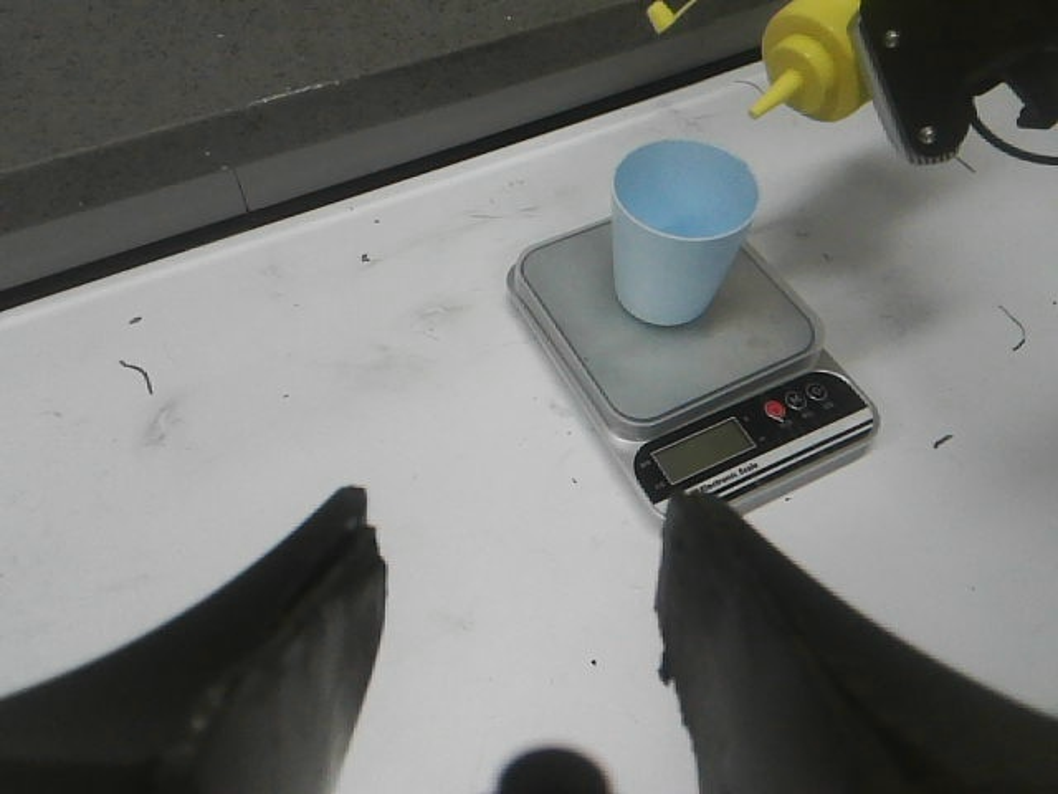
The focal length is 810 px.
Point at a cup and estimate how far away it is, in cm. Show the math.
Location: (685, 194)
Endpoints: (685, 141), (685, 321)
Size in pixels = 321 - 141 = 180 px
True size ≈ 9.7 cm
Distance = focal length * true size / size in pixels = 810 * 9.7 / 180 = 43.6 cm
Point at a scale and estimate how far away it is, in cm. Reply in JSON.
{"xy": [729, 404], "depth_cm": 44.9}
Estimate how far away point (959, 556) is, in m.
0.42
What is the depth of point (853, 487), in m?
0.45
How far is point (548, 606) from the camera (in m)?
0.40
